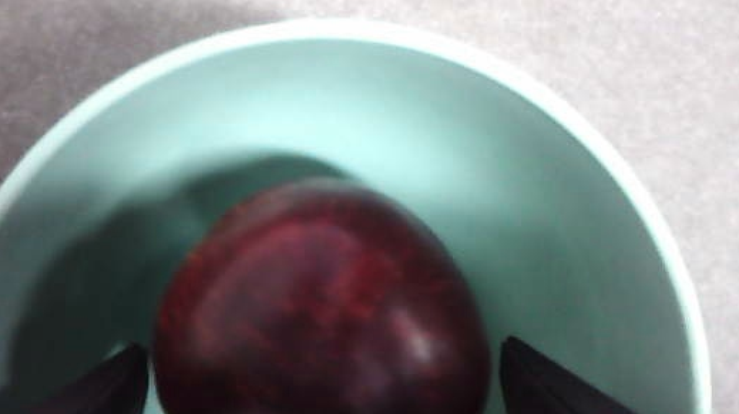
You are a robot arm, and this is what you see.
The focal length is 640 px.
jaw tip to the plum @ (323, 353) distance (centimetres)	3
